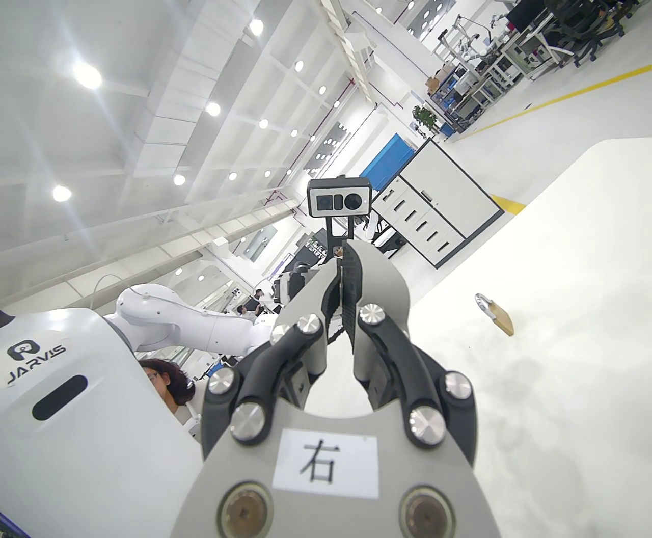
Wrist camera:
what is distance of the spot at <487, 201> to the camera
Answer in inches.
about 82.1in
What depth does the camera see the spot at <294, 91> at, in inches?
about 195.9in
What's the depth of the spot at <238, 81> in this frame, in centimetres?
about 367.7cm
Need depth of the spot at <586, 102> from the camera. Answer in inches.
about 82.1in
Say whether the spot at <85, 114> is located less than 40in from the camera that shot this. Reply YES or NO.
NO
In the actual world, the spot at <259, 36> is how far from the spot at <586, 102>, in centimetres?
about 416.7cm
